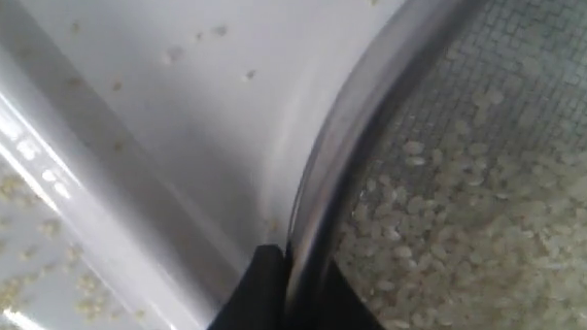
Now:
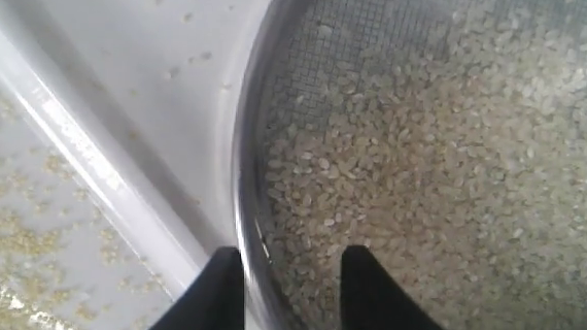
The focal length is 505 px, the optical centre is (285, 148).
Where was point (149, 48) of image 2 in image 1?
[141, 20]
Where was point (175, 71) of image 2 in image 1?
[179, 53]
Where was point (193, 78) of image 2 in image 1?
[204, 63]
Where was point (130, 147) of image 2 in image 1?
[116, 164]
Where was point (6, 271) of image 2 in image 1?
out of view
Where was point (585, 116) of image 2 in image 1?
out of view
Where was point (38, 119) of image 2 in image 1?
out of view
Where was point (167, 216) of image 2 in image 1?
[171, 256]
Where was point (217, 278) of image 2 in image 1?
on the gripper
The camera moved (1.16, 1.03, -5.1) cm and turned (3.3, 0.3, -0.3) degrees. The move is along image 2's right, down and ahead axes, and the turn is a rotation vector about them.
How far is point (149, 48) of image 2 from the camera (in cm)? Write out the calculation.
Match in image 1: (141, 20)
Lens distortion: small
Corrected for the turn = (141, 20) rotated by (-3.3, -0.3, 0.3) degrees = (141, 50)
Disparity in x = 141 - 149 = -8 px, too small to triangulate
Estimated depth ≈ 17.1 cm
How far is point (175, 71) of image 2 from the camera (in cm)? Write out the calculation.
Match in image 1: (179, 53)
Lens distortion: small
Corrected for the turn = (179, 53) rotated by (-3.3, -0.3, 0.3) degrees = (178, 82)
Disparity in y = 82 - 71 = 11 px
Pixels from centre = 82 - 148 = -66 px
Depth = (focal length * move down - pixels from centre * move ahead) / disparity = (505 * 1.03 - (-66) * (-5.1)) / 11 = (520.15 - 336.6) / 11 = 183.55 / 11 = 16.7 cm
